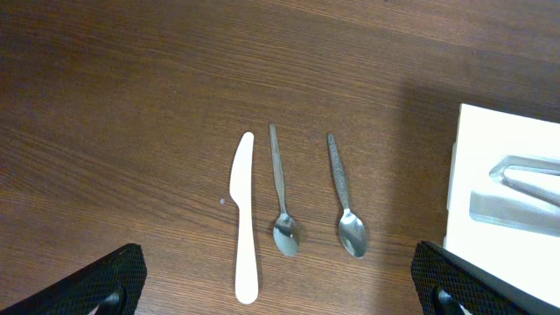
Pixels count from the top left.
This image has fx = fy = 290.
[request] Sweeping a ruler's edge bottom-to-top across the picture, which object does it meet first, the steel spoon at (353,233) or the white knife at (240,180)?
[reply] The steel spoon
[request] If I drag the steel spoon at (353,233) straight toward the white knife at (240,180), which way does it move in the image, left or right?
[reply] Left
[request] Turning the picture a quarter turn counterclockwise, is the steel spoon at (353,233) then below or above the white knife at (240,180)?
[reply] Above
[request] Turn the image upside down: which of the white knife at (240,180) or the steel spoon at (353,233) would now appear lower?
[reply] The white knife
